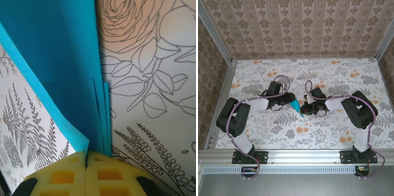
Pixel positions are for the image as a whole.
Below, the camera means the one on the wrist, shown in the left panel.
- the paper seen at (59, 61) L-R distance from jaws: Left 0.5 inches.
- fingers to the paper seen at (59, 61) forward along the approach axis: 0.2 inches.
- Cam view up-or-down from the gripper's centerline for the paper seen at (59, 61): Up.
